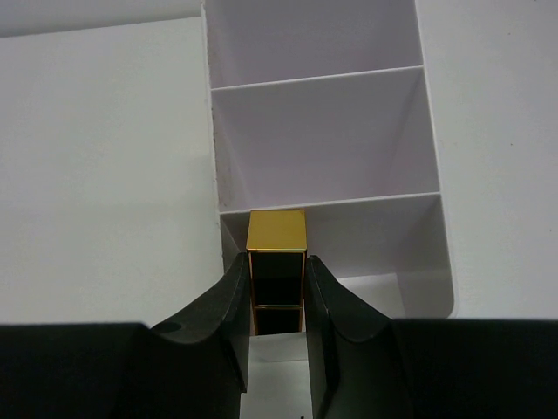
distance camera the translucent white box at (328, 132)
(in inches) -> 7
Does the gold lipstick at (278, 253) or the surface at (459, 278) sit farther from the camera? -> surface at (459, 278)
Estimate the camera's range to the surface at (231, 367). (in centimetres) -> 8
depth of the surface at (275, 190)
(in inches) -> 9
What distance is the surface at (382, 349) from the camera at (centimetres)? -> 4
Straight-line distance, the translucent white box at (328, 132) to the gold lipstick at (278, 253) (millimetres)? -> 80
